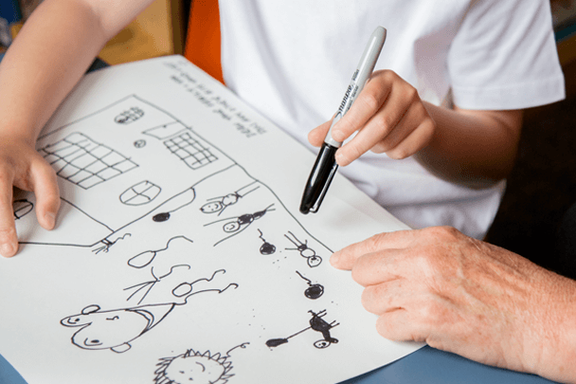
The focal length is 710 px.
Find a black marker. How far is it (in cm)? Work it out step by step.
Position in the image: (331, 144)
Edges: (304, 212), (380, 27)
Apparent span = √((380 − 304)² + (212 − 27)²) = 200 px
Actual span ≈ 13.0 cm
Distance = focal length × actual span / apparent span = 710 × 13.0 / 200 = 46.1 cm
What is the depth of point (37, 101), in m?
0.512
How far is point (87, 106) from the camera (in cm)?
55.0
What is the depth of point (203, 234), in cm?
45.3
